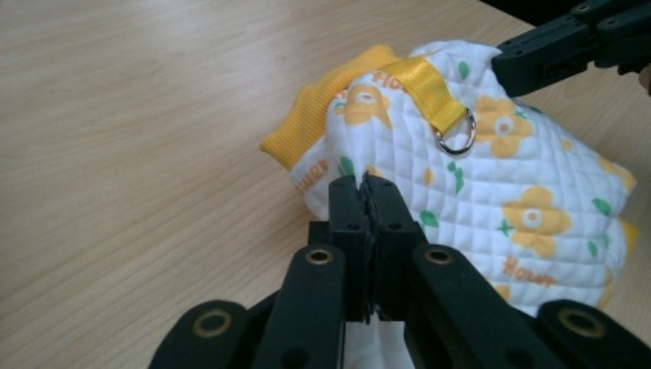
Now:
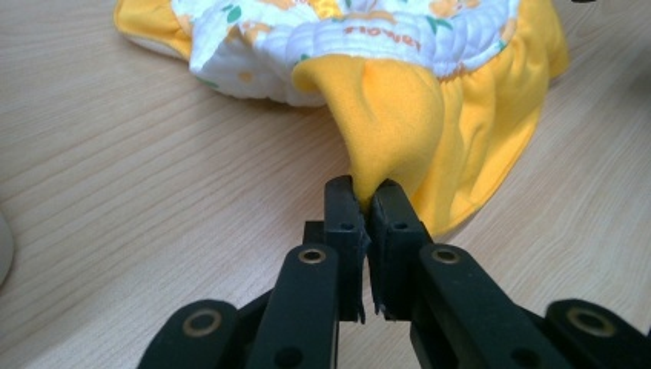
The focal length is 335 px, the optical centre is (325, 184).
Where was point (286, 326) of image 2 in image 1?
on the gripper
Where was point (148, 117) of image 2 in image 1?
[129, 233]
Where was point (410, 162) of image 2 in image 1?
hidden
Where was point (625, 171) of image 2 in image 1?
hidden
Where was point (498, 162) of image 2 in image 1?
hidden
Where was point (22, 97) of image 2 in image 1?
[16, 219]
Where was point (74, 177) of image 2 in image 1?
[53, 301]
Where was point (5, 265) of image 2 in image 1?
out of view
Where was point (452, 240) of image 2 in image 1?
hidden
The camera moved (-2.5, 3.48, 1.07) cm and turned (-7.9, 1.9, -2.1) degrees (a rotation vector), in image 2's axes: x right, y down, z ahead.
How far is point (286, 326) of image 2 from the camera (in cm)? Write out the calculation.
Same point in image 1: it moves with the camera, so can't triangulate
Depth by eye ≈ 5.4 cm
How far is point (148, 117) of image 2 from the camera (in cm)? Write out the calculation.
Same point in image 1: (129, 233)
Lens distortion: small
With the camera's turn undone = (129, 233) rotated by (7.9, -1.9, 2.1) degrees = (115, 180)
Shift in y = 180 - 117 = 63 px
Pixels from centre = 180 - 184 = -4 px
Depth = (focal length × move down - pixels from centre × move ahead) / shift = (335 × 3.48 - (-4) × 1.07) / 63 = (1165.8 - (-4.28)) / 63 = 1170.08 / 63 = 18.6 cm
